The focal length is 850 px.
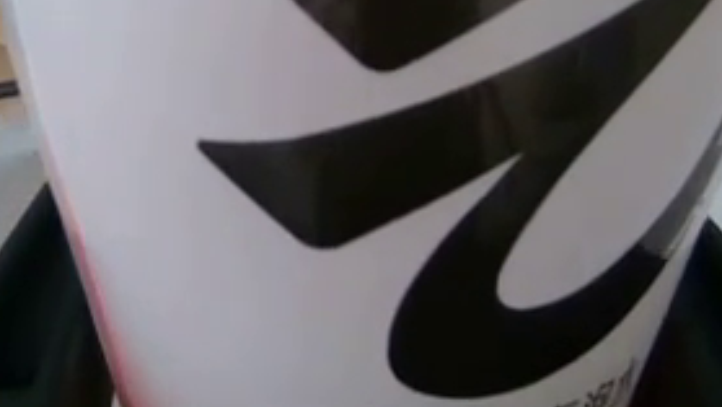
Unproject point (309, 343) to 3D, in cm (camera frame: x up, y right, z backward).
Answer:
(-1.1, -0.4, -6.9)

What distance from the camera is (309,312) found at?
67mm

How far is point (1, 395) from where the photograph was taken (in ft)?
0.258

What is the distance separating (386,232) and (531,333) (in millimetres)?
17

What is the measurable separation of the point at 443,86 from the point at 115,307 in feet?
0.122

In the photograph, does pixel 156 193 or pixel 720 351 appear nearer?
pixel 156 193

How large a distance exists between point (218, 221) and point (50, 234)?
42 millimetres

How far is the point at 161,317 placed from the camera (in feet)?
0.236

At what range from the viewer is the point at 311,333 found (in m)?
0.068

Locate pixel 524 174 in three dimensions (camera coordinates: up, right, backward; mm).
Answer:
(2, 12, -62)

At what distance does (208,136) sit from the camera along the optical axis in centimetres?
6.0

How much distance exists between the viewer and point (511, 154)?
2.41 inches

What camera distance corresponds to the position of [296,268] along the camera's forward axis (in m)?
0.065

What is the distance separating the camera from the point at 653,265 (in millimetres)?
75

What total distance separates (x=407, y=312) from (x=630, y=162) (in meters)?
0.020

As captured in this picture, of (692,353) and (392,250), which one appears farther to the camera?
(692,353)

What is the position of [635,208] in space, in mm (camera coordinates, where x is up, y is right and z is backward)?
(0, 21, -69)

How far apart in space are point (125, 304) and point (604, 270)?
0.133ft

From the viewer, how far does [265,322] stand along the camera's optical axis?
0.068 meters

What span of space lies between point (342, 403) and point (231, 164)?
0.024m
